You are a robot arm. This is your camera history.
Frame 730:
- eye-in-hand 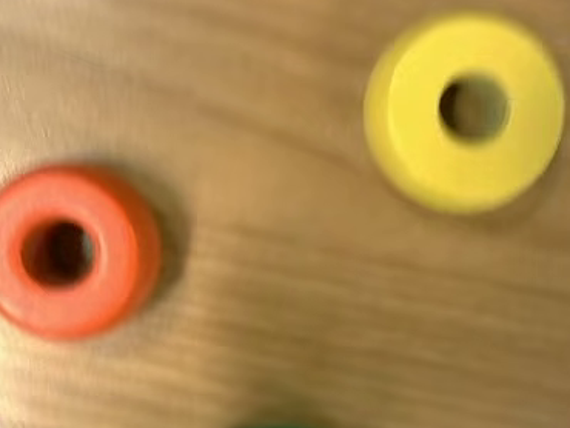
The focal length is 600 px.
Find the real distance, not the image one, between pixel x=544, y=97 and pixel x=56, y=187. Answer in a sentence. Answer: Taking depth into account, pixel x=544, y=97 and pixel x=56, y=187 are 11.6 centimetres apart.
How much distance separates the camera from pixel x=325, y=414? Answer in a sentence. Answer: Relative to the camera, pixel x=325, y=414 sits at a depth of 16.2 centimetres.
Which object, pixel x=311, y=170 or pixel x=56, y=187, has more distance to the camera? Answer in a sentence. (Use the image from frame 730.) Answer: Of the two, pixel x=311, y=170 and pixel x=56, y=187, the farther is pixel x=311, y=170.
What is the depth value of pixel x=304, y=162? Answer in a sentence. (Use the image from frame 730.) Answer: Looking through the camera, pixel x=304, y=162 is about 16.0 centimetres away.
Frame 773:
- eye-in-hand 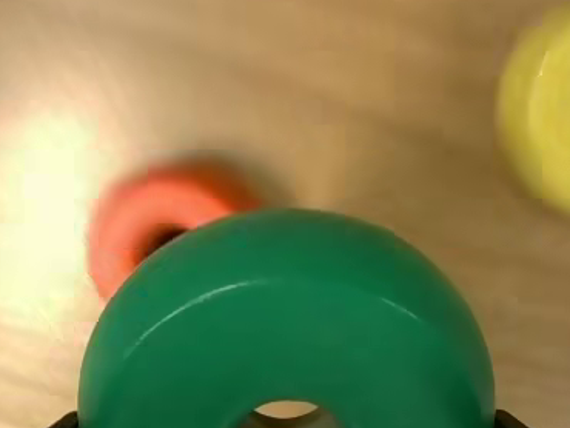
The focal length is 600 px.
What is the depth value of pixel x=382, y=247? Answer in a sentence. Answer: Pixel x=382, y=247 sits 7.9 centimetres from the camera.
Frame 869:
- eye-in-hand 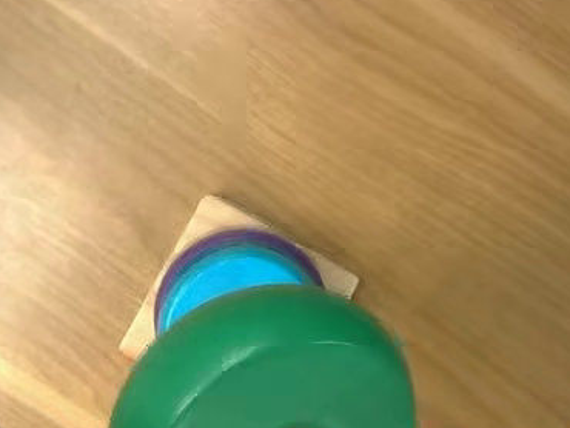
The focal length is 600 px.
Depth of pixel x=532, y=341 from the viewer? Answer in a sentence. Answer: From the look of it, pixel x=532, y=341 is 31.3 centimetres from the camera.
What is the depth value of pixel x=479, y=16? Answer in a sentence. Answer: The range from the camera to pixel x=479, y=16 is 31.4 centimetres.
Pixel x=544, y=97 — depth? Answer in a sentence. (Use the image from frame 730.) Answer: From where the picture was taken, pixel x=544, y=97 is about 14.1 centimetres away.
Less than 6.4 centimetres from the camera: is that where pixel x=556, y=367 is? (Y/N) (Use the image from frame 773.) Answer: N.
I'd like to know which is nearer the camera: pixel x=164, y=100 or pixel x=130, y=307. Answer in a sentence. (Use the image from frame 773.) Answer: Of pixel x=164, y=100 and pixel x=130, y=307, the one in front from the camera's view is pixel x=130, y=307.
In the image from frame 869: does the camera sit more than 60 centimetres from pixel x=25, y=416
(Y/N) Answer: N.
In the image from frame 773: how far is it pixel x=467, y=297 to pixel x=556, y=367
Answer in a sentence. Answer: The distance separating pixel x=467, y=297 and pixel x=556, y=367 is roughly 3.0 centimetres.
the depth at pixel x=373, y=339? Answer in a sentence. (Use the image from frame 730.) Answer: Seen from the camera, pixel x=373, y=339 lies at a depth of 16.2 centimetres.
